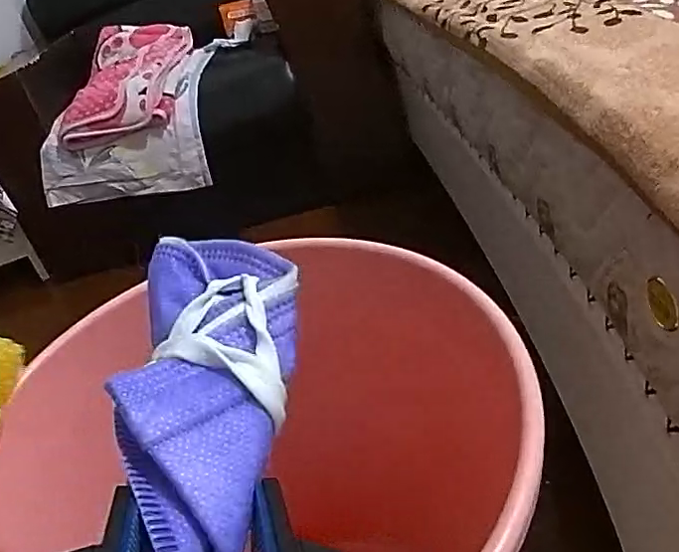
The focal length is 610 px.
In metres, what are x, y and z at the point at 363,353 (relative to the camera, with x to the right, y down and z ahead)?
(0.011, 0.035, 0.283)

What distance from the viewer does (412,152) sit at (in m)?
1.324

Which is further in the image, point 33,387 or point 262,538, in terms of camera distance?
point 33,387

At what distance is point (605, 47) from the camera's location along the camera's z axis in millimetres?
475

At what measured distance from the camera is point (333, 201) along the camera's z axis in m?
1.361

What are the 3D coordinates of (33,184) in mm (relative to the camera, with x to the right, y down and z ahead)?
(-682, -223, 1261)

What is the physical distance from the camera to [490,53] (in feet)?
1.947

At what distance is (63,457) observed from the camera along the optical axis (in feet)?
0.829

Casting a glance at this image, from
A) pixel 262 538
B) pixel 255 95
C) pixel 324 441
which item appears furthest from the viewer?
pixel 255 95

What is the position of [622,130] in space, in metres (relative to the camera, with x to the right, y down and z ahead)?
(0.199, -0.102, 0.384)

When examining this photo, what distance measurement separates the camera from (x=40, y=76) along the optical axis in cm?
123.1

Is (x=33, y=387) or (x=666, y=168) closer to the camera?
(x=33, y=387)

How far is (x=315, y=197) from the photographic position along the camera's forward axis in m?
1.345

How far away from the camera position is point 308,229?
4.326 feet

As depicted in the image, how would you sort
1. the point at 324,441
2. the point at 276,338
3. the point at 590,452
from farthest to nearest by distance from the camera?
the point at 590,452 > the point at 324,441 > the point at 276,338

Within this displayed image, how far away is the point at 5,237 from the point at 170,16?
0.717m

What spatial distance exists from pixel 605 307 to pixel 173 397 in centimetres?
46.5

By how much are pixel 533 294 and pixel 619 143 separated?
14.25 inches

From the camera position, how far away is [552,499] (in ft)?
2.100

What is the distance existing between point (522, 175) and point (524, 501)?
54.2 centimetres

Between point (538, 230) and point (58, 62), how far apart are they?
1.216 metres

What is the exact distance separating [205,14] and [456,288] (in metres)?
1.458

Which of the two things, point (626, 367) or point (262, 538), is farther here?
point (626, 367)
